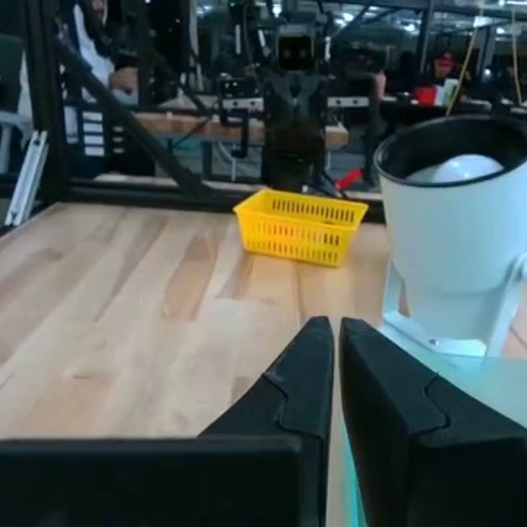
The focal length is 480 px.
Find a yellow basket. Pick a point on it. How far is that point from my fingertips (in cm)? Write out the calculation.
Where the fingertips would meet: pixel (345, 343), depth ≈ 10.9 cm
Yellow basket: pixel (296, 226), depth ≈ 56.6 cm
Forward = object depth - fingertip depth = 56.6 - 10.9 = 45.7 cm
Right of the fingertips ≈ -1.4 cm
Down from the fingertips ≈ -6.1 cm
Distance = √(forward² + right² + down²) = √(45.7² + (-1.4)² + (-6.1)²) = 46.1 cm
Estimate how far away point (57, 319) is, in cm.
42.3
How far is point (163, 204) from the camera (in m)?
0.73
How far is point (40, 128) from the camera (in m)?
0.68
